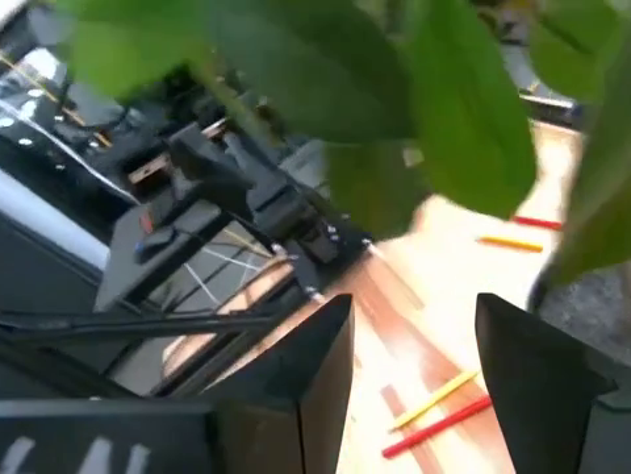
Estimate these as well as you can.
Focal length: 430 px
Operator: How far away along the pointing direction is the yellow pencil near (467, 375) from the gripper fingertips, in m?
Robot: 0.243
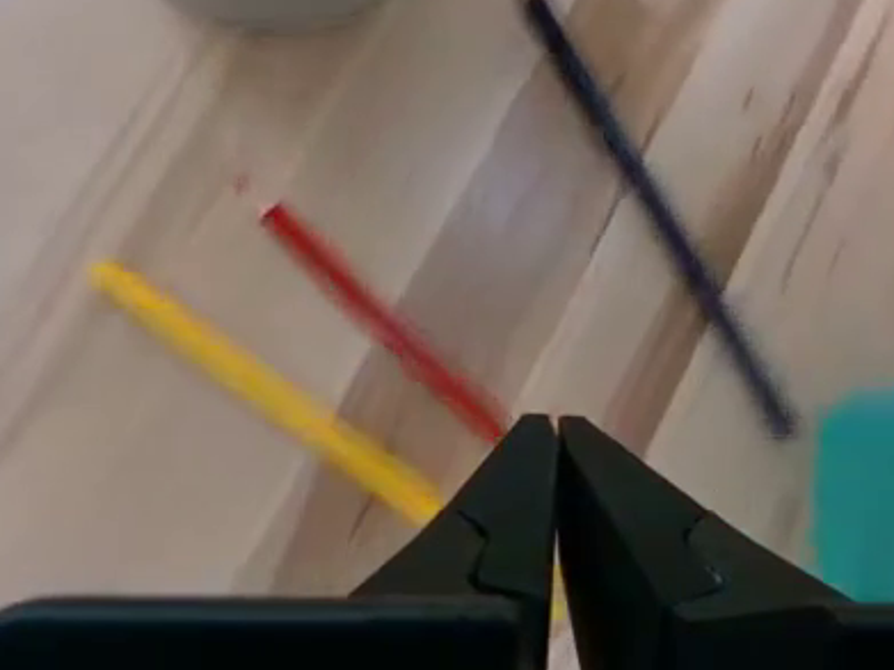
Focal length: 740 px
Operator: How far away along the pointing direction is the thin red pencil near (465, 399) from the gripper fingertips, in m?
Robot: 0.099
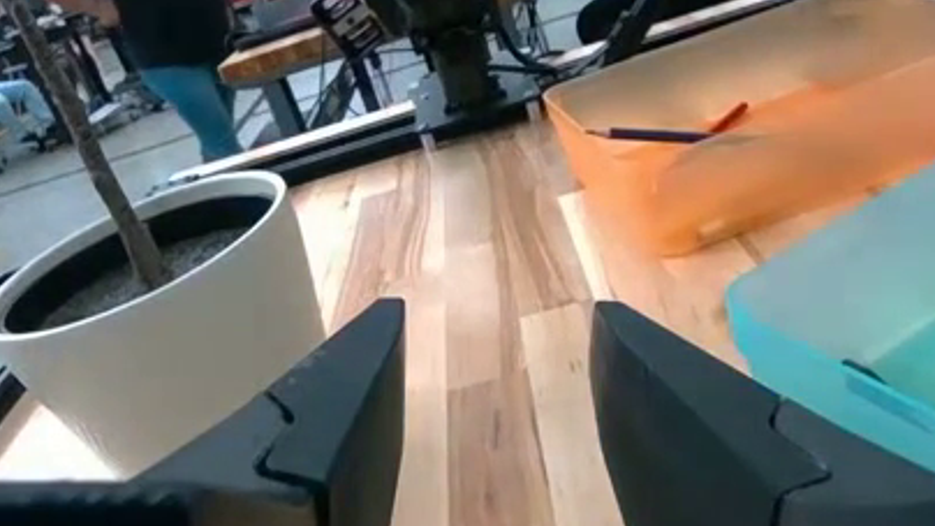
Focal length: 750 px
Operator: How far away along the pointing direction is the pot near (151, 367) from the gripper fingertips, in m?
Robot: 0.140
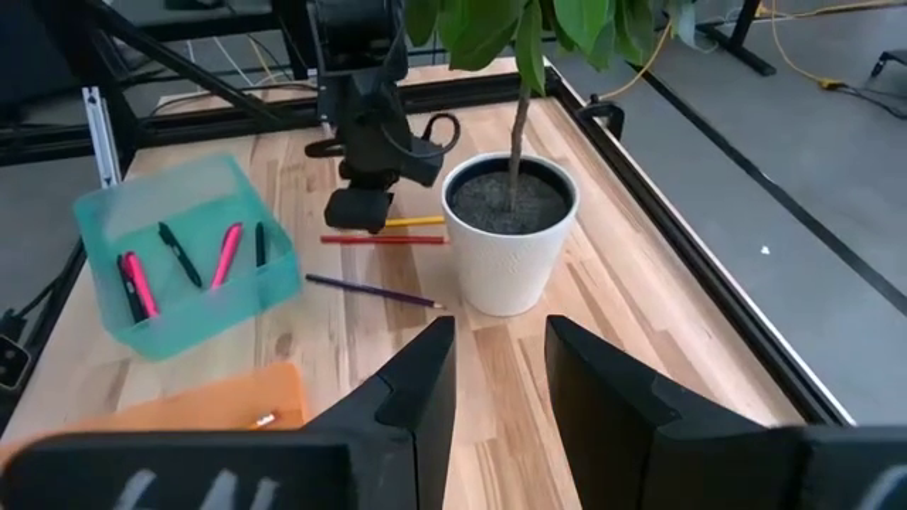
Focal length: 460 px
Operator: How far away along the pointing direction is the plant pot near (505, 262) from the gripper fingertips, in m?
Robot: 0.302
